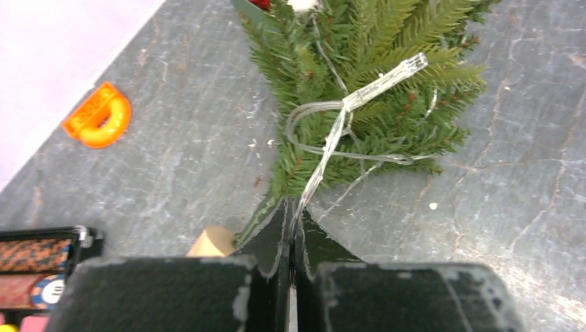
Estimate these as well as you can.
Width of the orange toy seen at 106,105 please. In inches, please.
3.7
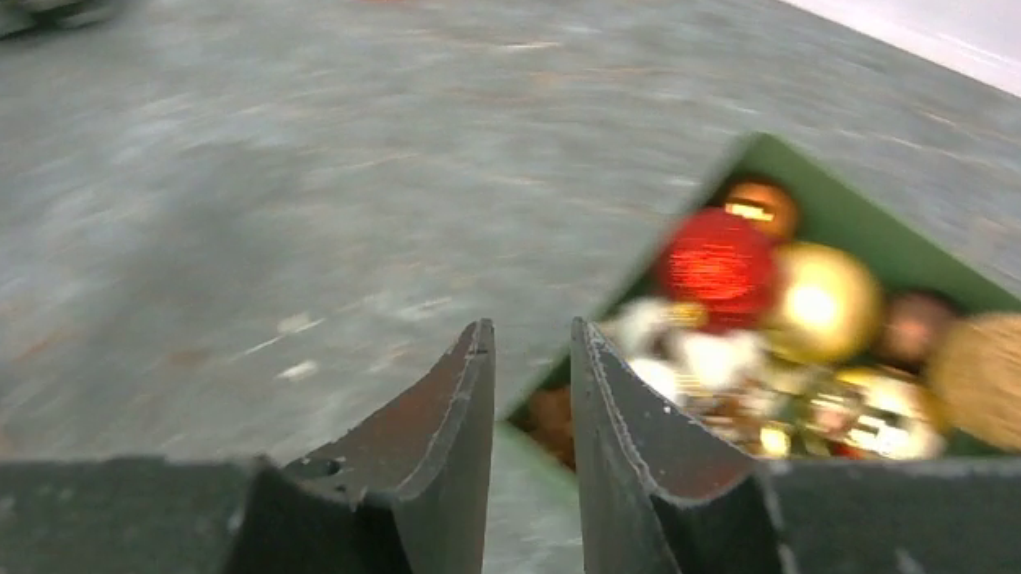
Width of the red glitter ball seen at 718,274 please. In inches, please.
2.1
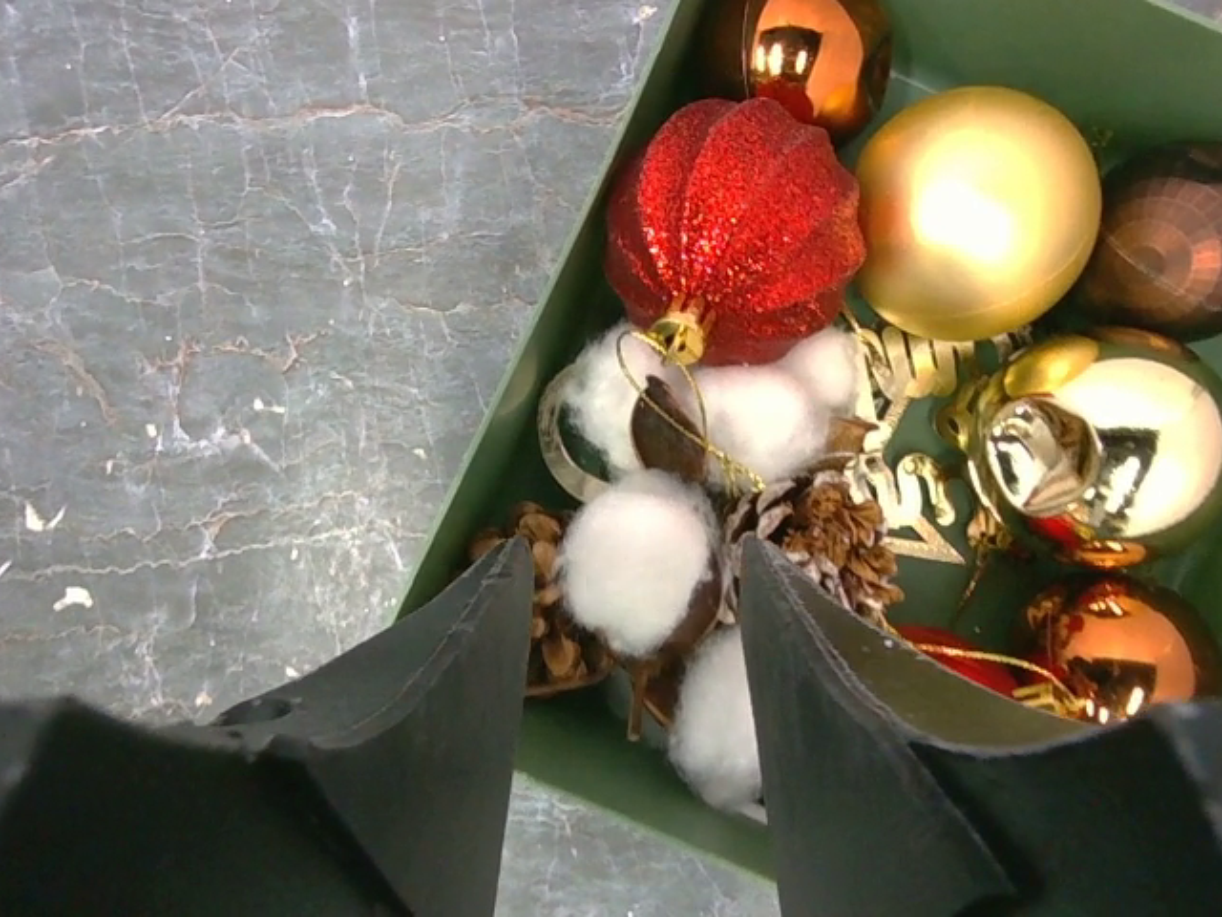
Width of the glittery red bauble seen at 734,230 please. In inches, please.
2.0
